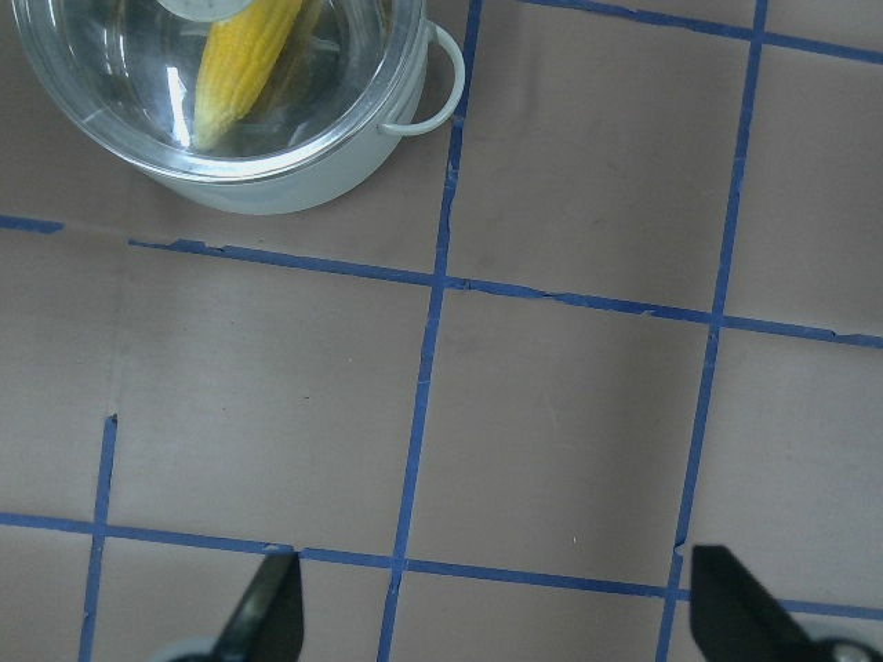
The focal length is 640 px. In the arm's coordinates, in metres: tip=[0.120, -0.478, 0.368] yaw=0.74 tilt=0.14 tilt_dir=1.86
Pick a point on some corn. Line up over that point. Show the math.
Corn: at (243, 44)
Spot straight below the gripper: (434, 406)
Error right in the image ≈ -0.123 m
Error up in the image ≈ 0.249 m
Image right, in the arm's axes = (cos(yaw), sin(yaw)) = (cos(0.74), sin(0.74)) = (0.738, 0.674)
Image up, in the arm's axes = (-sin(yaw), cos(yaw)) = (-0.674, 0.738)
Move = error right × image right + error up × image up = -0.123 × (0.738, 0.674) + 0.249 × (-0.674, 0.738) = (-0.259, 0.101) m
New position = tip + move = (0.120, -0.478) + (-0.259, 0.101) = (-0.139, -0.377) m
Length of the move = √((-0.259)² + 0.101²) = 0.278 m
Lined up to begin with (within 0.02 m)? 0.278 ≥ 0.02, so no
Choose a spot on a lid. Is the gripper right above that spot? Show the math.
Lid: at (246, 95)
Spot straight below the gripper: (434, 406)
Error right in the image ≈ -0.126 m
Error up in the image ≈ 0.224 m
Image right, in the arm's axes = (cos(yaw), sin(yaw)) = (cos(0.74), sin(0.74)) = (0.738, 0.674)
Image up, in the arm's axes = (-sin(yaw), cos(yaw)) = (-0.674, 0.738)
Move = error right × image right + error up × image up = -0.126 × (0.738, 0.674) + 0.224 × (-0.674, 0.738) = (-0.244, 0.080) m
New position = tip + move = (0.120, -0.478) + (-0.244, 0.080) = (-0.124, -0.398) m
Length of the move = √((-0.244)² + 0.080²) = 0.257 m
Lined up (within 0.02 m)? 0.257 ≥ 0.02, so no
